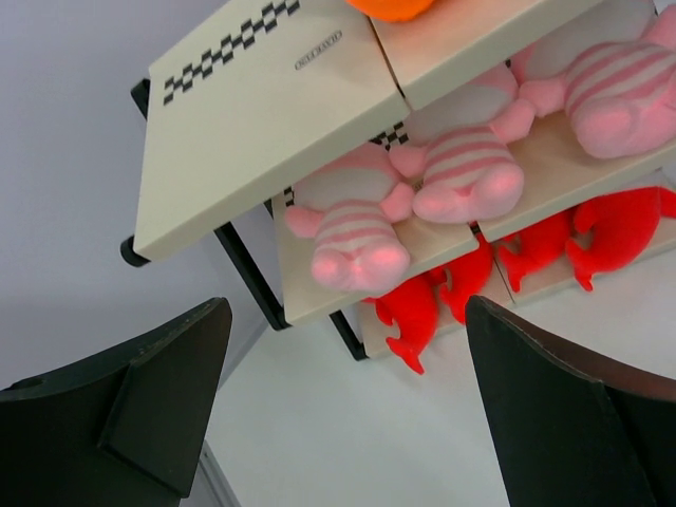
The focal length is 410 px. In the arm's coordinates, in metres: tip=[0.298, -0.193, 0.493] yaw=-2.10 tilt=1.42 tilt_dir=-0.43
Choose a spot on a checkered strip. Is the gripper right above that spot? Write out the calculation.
Checkered strip: at (214, 58)
Where the gripper would land: (393, 337)
Offset right in the picture ≈ -0.156 m
Offset up in the picture ≈ 0.284 m
Picture right, in the arm's axes = (cos(yaw), sin(yaw)) = (cos(-2.10), sin(-2.10)) = (-0.505, -0.863)
Picture up, in the arm's axes = (-sin(yaw), cos(yaw)) = (0.863, -0.505)
Move = offset right × picture right + offset up × picture up = -0.156 × (-0.505, -0.863) + 0.284 × (0.863, -0.505) = (0.324, -0.009) m
Target = tip + move = (0.298, -0.193) + (0.324, -0.009) = (0.622, -0.202) m
Length of the move = √(0.324² + (-0.009)²) = 0.324 m
Lined up (within 0.02 m)? 0.324 ≥ 0.02, so no
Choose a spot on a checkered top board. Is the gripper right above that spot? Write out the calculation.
Checkered top board: at (278, 85)
Where the gripper would land: (393, 337)
Offset right in the picture ≈ -0.077 m
Offset up in the picture ≈ 0.203 m
Picture right, in the arm's axes = (cos(yaw), sin(yaw)) = (cos(-2.10), sin(-2.10)) = (-0.505, -0.863)
Picture up, in the arm's axes = (-sin(yaw), cos(yaw)) = (0.863, -0.505)
Move = offset right × picture right + offset up × picture up = -0.077 × (-0.505, -0.863) + 0.203 × (0.863, -0.505) = (0.214, -0.036) m
Target = tip + move = (0.298, -0.193) + (0.214, -0.036) = (0.512, -0.229) m
Length of the move = √(0.214² + (-0.036)²) = 0.217 m
Lined up (within 0.02 m)? 0.217 ≥ 0.02, so no
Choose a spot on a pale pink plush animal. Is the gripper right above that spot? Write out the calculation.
Pale pink plush animal: at (604, 68)
Where the gripper would land: (393, 337)
Offset right in the picture ≈ 0.137 m
Offset up in the picture ≈ 0.231 m
Picture right, in the arm's axes = (cos(yaw), sin(yaw)) = (cos(-2.10), sin(-2.10)) = (-0.505, -0.863)
Picture up, in the arm's axes = (-sin(yaw), cos(yaw)) = (0.863, -0.505)
Move = offset right × picture right + offset up × picture up = 0.137 × (-0.505, -0.863) + 0.231 × (0.863, -0.505) = (0.130, -0.235) m
Target = tip + move = (0.298, -0.193) + (0.130, -0.235) = (0.428, -0.428) m
Length of the move = √(0.130² + (-0.235)²) = 0.269 m
Lined up (within 0.02 m)? 0.269 ≥ 0.02, so no
